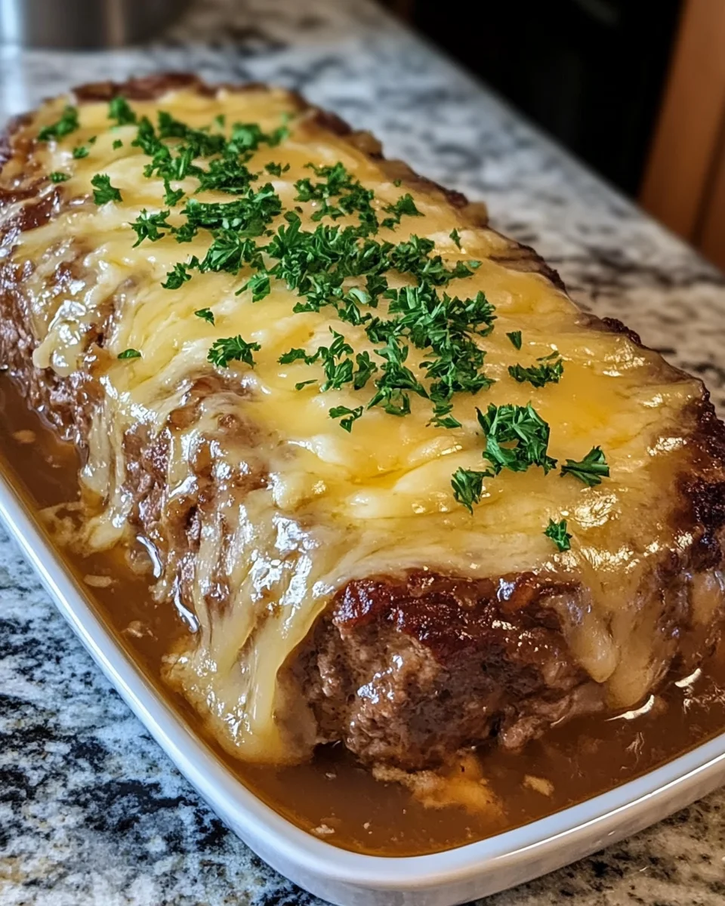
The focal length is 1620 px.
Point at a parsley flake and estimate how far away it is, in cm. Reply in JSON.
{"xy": [515, 438], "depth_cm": 30.6}
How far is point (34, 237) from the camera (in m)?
0.368
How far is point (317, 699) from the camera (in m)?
0.296
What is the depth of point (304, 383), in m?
0.319
